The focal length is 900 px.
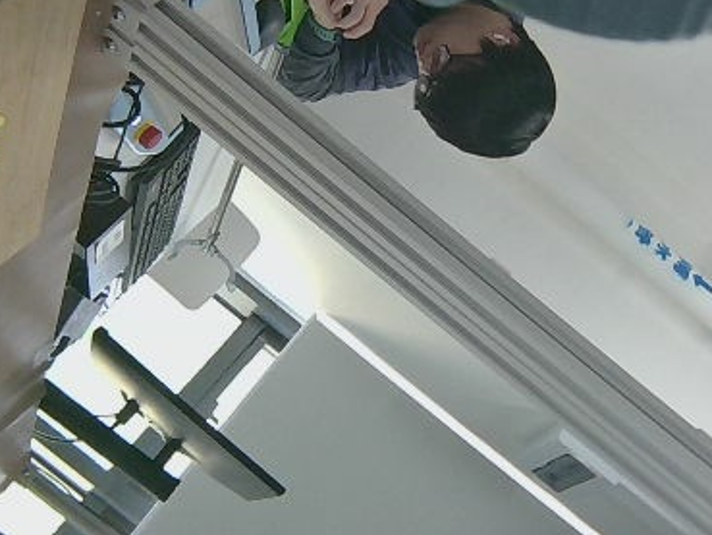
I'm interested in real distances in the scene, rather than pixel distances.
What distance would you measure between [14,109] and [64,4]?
0.080 meters

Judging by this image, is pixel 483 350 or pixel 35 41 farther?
pixel 483 350

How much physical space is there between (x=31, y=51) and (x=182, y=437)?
851mm

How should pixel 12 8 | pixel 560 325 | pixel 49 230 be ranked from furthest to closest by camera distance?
pixel 49 230
pixel 560 325
pixel 12 8

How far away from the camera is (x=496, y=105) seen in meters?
1.386

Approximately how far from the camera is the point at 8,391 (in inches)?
44.78

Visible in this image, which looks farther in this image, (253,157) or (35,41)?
(253,157)

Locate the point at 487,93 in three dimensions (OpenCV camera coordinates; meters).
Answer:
(0.204, -0.271, 1.382)

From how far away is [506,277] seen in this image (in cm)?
58.3

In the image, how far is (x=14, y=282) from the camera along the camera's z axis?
33.77 inches

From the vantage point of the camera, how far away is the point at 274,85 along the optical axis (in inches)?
23.36

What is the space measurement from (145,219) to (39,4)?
3.081ft

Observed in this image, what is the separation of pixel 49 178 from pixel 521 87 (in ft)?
2.858

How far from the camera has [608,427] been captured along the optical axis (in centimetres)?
57.8

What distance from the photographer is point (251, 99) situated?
0.587 meters

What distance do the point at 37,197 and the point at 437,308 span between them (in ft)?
1.070

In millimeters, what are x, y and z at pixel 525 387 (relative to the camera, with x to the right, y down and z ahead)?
(114, 80, 598)

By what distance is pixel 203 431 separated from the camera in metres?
1.153

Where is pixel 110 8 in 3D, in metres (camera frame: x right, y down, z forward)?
(-0.160, -0.169, 0.597)

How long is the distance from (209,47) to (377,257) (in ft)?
0.580

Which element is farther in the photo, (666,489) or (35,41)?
(666,489)

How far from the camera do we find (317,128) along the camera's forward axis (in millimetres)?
589

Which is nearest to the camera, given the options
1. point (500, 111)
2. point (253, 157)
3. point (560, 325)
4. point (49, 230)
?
point (560, 325)
